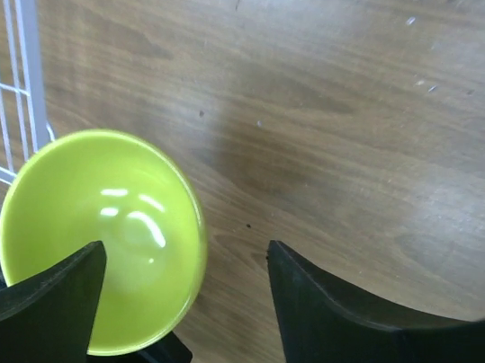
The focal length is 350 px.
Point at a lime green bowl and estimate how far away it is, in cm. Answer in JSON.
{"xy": [103, 186], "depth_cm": 20.4}
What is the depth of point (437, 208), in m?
0.214
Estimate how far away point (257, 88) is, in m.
0.240
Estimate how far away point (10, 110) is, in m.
0.376
